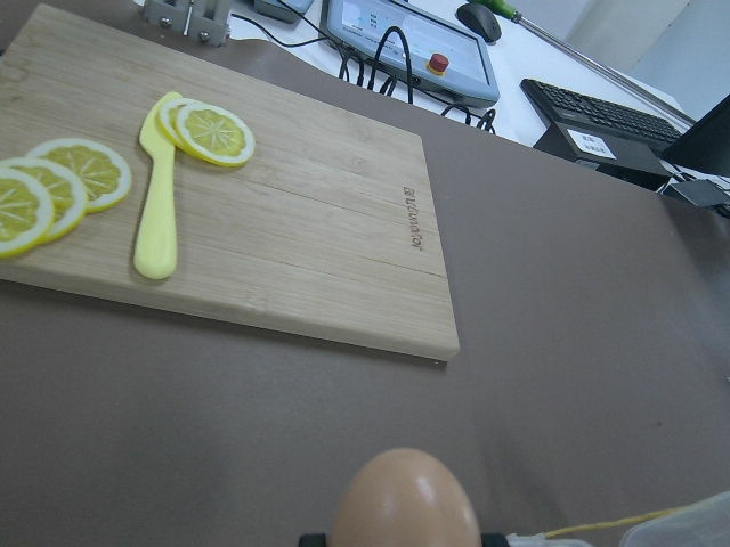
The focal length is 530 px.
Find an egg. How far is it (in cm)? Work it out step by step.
Location: (404, 500)
Opposite edges: (343, 497), (467, 497)
Span in pixels = 467 - 343 = 124 px
Physical span ~ 3.8 cm
Distance = focal length * physical span / span in pixels = 530 * 3.8 / 124 = 16.2 cm
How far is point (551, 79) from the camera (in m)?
1.117
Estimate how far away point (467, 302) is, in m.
0.423
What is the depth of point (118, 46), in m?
0.405
